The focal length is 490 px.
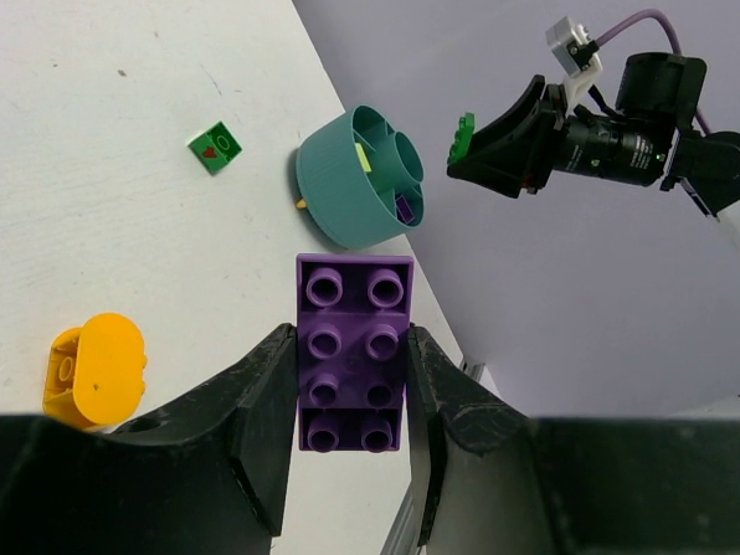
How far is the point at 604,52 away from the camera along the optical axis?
0.654 meters

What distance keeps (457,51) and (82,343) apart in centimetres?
64.7

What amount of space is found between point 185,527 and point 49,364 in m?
0.262

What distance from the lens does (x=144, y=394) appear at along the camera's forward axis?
0.313 metres

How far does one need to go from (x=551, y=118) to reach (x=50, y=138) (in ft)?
1.320

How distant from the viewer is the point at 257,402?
0.090 meters

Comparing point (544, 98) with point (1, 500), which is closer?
point (1, 500)

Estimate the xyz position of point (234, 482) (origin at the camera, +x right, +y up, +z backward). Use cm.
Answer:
(-2.2, -3.3, -7.8)

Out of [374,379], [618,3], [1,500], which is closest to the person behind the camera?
[1,500]

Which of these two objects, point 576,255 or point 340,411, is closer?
point 340,411

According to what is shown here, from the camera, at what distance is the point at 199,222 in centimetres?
40.5

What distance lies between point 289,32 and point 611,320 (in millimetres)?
640

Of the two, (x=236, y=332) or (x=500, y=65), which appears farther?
(x=500, y=65)

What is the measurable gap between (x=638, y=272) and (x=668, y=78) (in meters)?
0.348

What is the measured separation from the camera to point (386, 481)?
1.661 ft

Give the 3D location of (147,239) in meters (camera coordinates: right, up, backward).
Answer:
(-0.163, 0.028, -0.355)

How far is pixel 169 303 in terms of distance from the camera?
35.3 cm

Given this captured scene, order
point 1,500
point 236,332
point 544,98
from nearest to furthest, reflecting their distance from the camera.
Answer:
1. point 1,500
2. point 236,332
3. point 544,98

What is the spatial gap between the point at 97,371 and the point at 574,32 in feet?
1.477

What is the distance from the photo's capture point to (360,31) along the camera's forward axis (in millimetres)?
747

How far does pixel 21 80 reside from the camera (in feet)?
1.029

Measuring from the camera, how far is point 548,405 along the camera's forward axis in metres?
0.844

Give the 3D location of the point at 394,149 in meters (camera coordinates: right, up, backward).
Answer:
(0.025, 0.132, -0.504)
